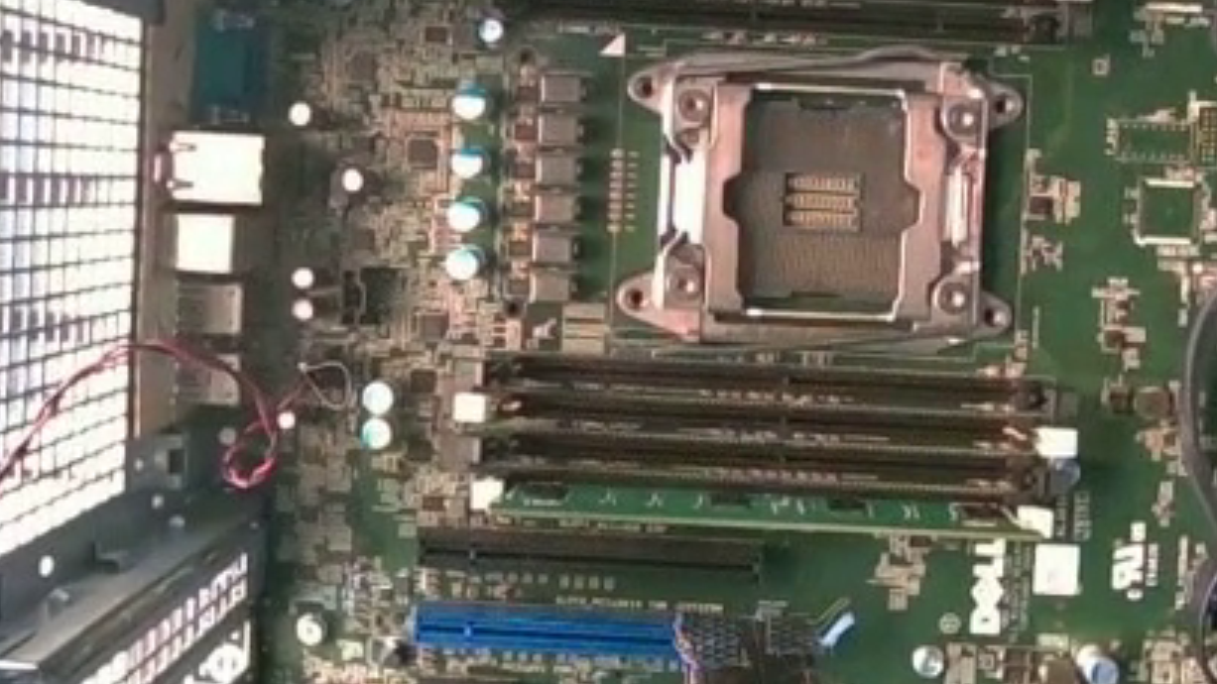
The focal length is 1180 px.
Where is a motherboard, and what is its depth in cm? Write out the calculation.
Pixel: (754, 224)
Opposite edges: (243, 334), (1181, 339)
Apparent size = √((1181 − 243)² + (339 − 334)²) = 938 px
Actual size ≈ 24.8 cm
Depth = focal length × actual size / apparent size = 1180 × 24.8 / 938 = 31.2 cm
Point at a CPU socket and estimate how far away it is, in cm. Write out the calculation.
Pixel: (822, 179)
Opposite edges: (662, 197), (983, 197)
Apparent size = 983 − 662 = 321 px
Actual size ≈ 8.4 cm
Depth = focal length × actual size / apparent size = 1180 × 8.4 / 321 = 30.9 cm
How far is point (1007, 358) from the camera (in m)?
0.31
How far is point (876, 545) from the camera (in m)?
0.31
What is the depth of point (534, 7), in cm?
30.9
